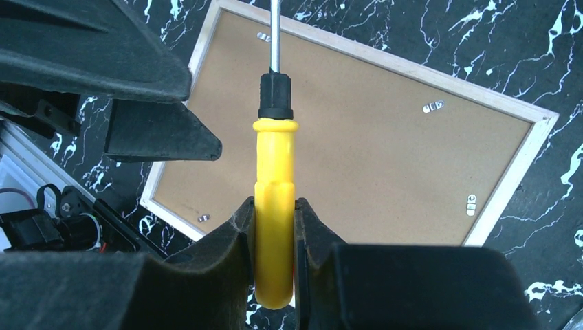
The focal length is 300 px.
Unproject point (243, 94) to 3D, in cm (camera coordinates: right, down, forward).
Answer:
(-6.7, -10.2, 41.3)

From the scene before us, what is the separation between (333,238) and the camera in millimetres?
89

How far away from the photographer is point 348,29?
0.373 metres

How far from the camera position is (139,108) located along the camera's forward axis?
0.199 m

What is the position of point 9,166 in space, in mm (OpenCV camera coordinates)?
(-586, -3, 611)

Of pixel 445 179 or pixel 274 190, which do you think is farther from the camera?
pixel 445 179

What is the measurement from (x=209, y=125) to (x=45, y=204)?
402 millimetres

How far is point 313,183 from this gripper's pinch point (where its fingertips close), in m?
0.237

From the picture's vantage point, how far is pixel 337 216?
37.4 centimetres

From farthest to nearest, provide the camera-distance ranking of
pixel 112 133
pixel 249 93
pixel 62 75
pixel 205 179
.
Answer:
1. pixel 205 179
2. pixel 249 93
3. pixel 112 133
4. pixel 62 75

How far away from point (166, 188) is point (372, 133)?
0.319 meters

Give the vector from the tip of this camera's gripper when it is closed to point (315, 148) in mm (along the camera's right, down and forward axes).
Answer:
(38, -42, 232)

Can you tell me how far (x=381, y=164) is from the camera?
355 mm

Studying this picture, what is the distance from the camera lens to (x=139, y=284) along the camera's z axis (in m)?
0.031

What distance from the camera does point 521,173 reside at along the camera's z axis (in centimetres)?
30.2

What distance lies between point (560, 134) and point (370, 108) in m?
0.195

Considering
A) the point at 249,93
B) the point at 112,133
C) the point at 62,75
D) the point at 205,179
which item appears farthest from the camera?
the point at 205,179

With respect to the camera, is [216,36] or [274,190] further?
[216,36]

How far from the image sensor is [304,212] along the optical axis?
0.116 metres

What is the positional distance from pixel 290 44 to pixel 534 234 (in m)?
0.358

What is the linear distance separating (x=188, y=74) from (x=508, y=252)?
1.219ft

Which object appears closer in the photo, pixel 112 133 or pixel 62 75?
pixel 62 75

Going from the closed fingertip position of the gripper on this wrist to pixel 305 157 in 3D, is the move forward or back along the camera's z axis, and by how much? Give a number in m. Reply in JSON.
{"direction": "forward", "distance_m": 0.237}

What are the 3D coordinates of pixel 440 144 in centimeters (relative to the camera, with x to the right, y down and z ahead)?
(16.7, -2.7, 33.4)

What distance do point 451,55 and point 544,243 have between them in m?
0.227

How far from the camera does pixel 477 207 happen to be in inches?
12.72

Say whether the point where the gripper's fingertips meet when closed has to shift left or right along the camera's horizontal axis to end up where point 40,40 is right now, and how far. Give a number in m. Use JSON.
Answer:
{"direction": "left", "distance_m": 0.079}
